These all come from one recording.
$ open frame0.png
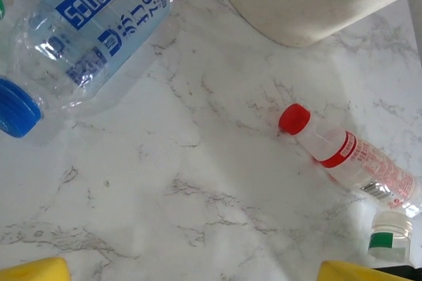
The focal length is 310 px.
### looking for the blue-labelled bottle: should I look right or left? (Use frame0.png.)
Left

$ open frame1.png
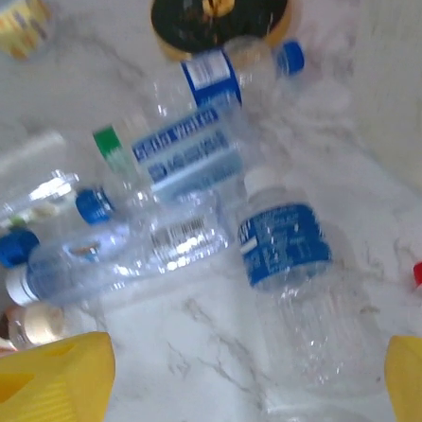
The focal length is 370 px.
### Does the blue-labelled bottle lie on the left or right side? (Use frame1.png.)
Right

